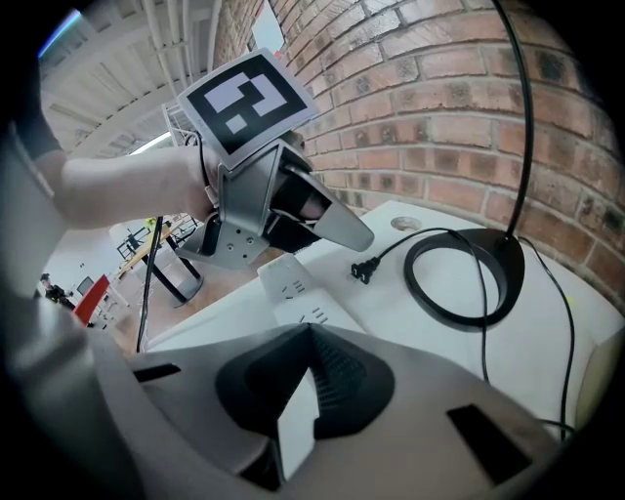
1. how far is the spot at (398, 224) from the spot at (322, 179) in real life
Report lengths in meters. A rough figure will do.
0.36
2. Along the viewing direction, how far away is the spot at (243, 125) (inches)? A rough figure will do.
3
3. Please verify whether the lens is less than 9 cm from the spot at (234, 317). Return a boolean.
false
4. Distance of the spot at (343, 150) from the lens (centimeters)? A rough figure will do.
38
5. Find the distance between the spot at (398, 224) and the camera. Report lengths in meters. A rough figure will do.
0.27
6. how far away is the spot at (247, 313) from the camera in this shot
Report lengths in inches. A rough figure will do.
7
